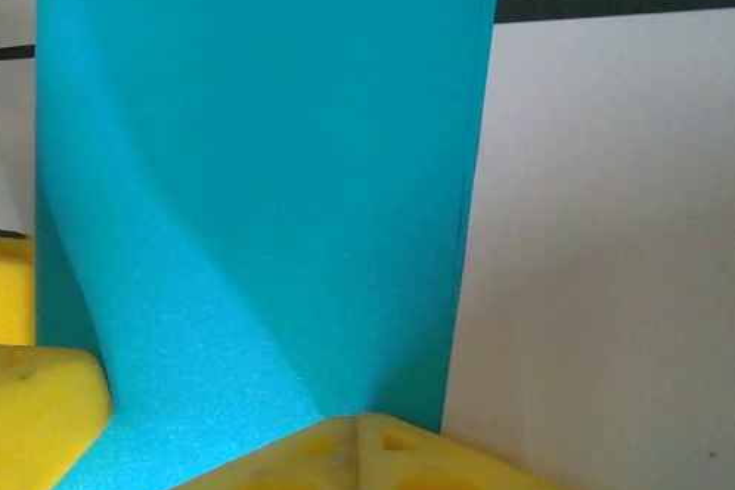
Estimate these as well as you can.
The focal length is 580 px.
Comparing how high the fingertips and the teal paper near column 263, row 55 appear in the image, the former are lower.
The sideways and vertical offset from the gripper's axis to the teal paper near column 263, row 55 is 2 centimetres left and 6 centimetres up.
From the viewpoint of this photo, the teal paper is 10 centimetres away.
